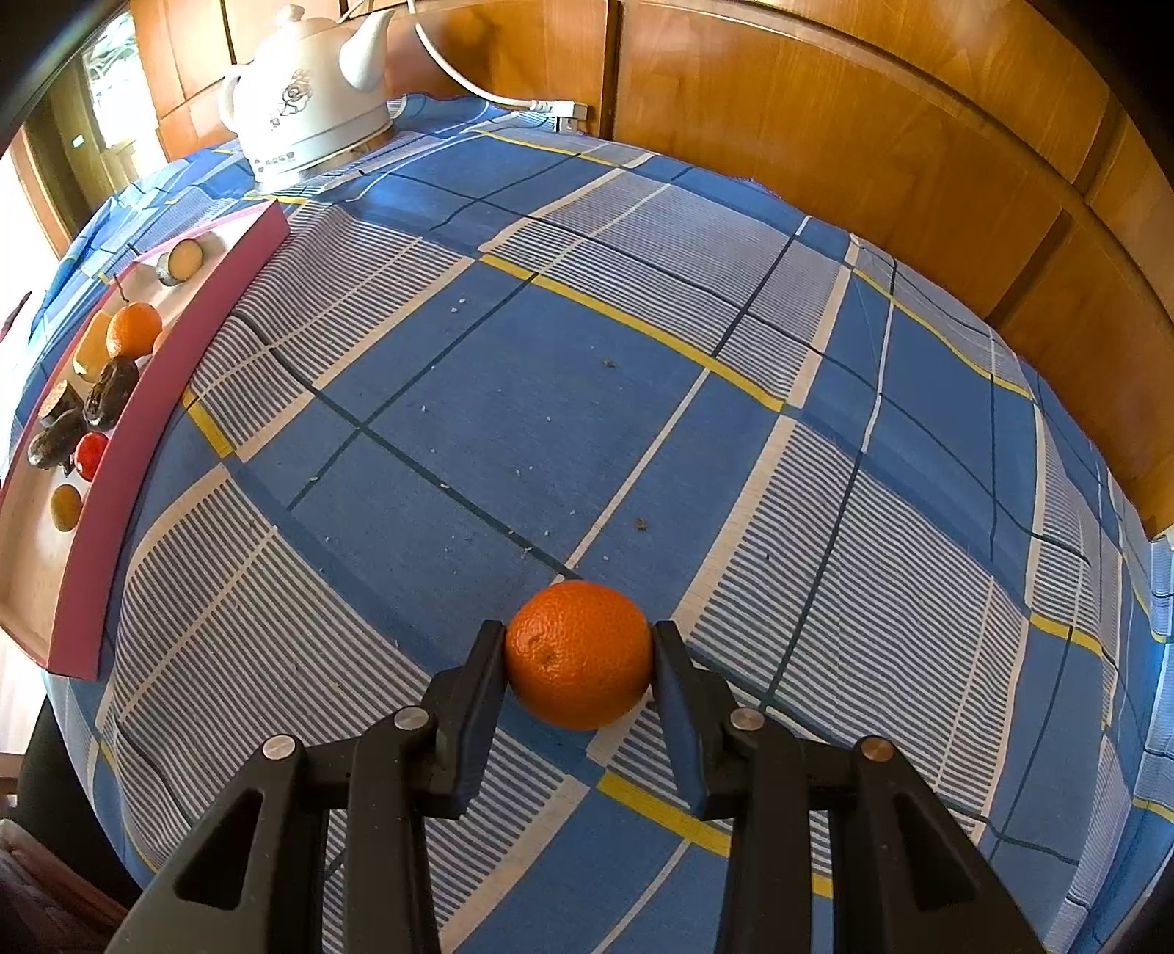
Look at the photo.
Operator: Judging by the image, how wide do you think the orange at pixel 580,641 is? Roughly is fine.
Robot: Approximately 4 cm
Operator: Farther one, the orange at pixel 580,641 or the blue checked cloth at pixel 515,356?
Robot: The blue checked cloth
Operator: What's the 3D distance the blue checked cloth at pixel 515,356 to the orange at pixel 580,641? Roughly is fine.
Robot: Approximately 12 cm
